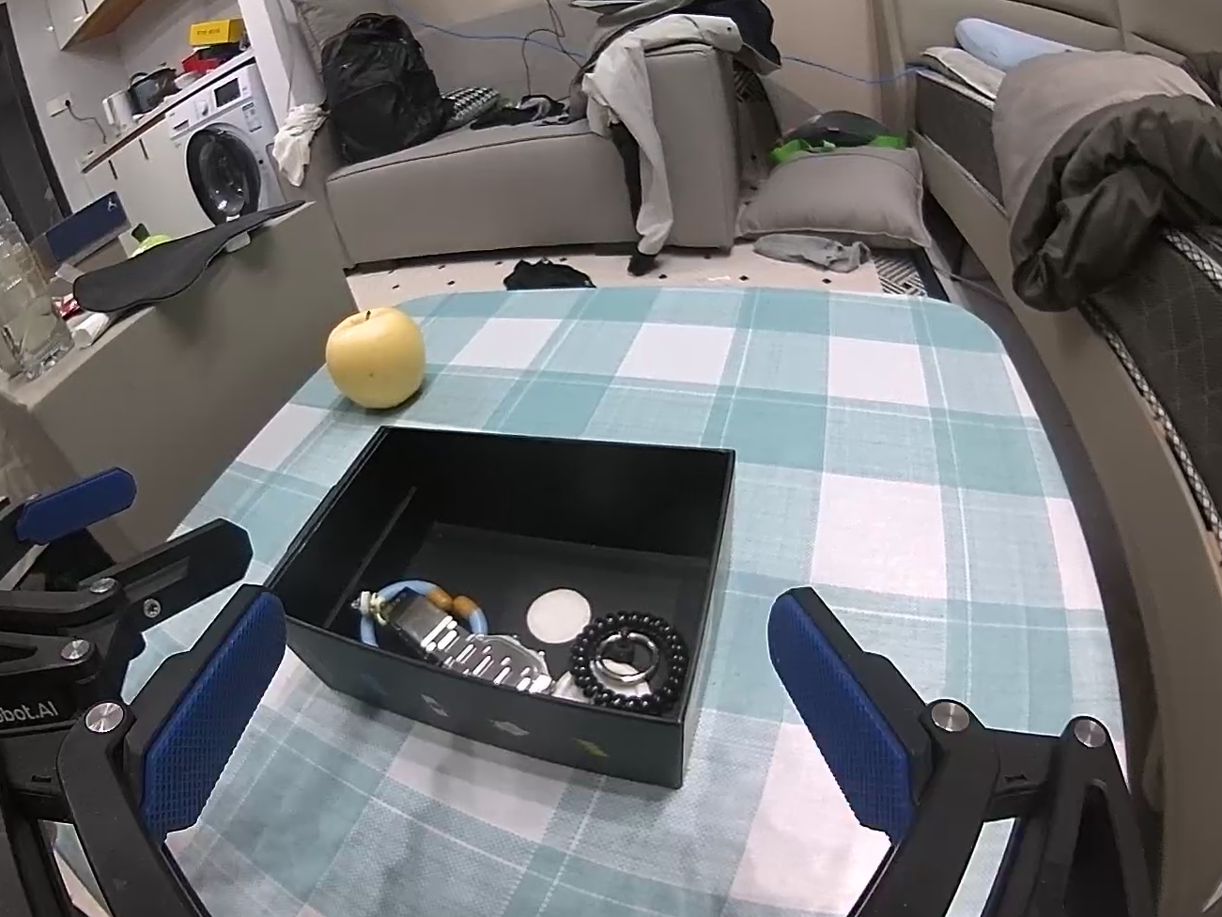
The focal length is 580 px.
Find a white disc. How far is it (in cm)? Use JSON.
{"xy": [557, 617], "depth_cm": 25.6}
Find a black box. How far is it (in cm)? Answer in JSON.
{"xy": [500, 520], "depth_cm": 29.6}
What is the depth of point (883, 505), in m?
0.26
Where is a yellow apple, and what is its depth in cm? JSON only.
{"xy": [374, 350], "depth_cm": 39.4}
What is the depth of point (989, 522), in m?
0.23
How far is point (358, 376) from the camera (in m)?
0.40
